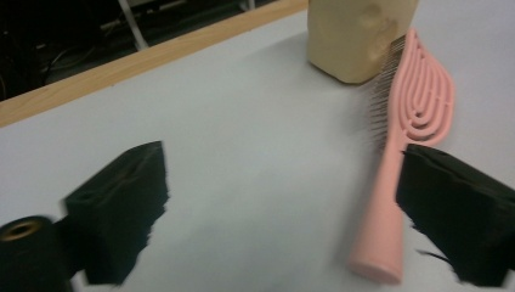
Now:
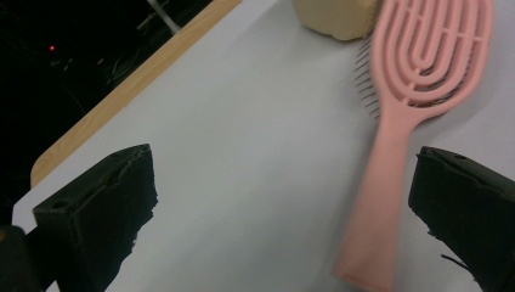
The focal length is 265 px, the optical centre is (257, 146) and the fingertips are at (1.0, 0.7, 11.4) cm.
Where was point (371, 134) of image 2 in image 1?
[371, 153]
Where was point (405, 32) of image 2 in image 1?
[409, 82]
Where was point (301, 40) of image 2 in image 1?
[305, 74]
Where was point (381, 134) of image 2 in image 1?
[389, 151]
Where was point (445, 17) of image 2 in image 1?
[430, 82]
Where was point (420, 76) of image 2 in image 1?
[416, 116]
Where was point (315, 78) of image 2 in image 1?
[318, 105]
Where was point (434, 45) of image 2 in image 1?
[424, 98]
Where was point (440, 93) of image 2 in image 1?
[424, 133]
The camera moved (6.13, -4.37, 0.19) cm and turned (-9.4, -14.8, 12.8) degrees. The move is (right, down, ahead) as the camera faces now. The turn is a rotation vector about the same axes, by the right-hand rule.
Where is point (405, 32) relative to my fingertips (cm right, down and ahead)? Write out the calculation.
Match in image 1: (409, 82)
Lens distortion: small
Corrected for the turn = (409, 82) rotated by (9.4, 14.8, -12.8) degrees = (505, -39)
Disparity in x = 505 - 405 = 100 px
Pixels from centre = 505 - 257 = 248 px
Depth = (focal length * move right - pixels from centre * move ahead) / disparity = (265 * 6.13 - 248 * 0.19) / 100 = (1624.45 - 47.12) / 100 = 1577.33 / 100 = 15.8 cm
Right of the camera = (x - centre x) * depth / focal length = (405 - 257) * 15.8 / 265 = 8.8 cm
Down from the camera = (y - centre y) * depth / focal length = (32 - 146) * 15.8 / 265 = -6.8 cm
Offset = (right, down, depth) - fingertips = (8.8, -6.8, 15.8) - (1.0, 0.7, 11.4) = (7.8, -7.5, 4.4) cm
Between the fingers? no
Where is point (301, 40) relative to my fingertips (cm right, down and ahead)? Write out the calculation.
Match in image 1: (305, 74)
Lens distortion: small
Corrected for the turn = (305, 74) rotated by (9.4, 14.8, -12.8) degrees = (361, -2)
Disparity in x = 361 - 301 = 60 px
Pixels from centre = 361 - 257 = 104 px
Depth = (focal length * move right - pixels from centre * move ahead) / disparity = (265 * 6.13 - 104 * 0.19) / 60 = (1624.45 - 19.76) / 60 = 1604.69 / 60 = 26.7 cm
Right of the camera = (x - centre x) * depth / focal length = (301 - 257) * 26.7 / 265 = 4.4 cm
Down from the camera = (y - centre y) * depth / focal length = (40 - 146) * 26.7 / 265 = -10.7 cm
Offset = (right, down, depth) - fingertips = (4.4, -10.7, 26.7) - (1.0, 0.7, 11.4) = (3.4, -11.4, 15.3) cm
Between the fingers? no
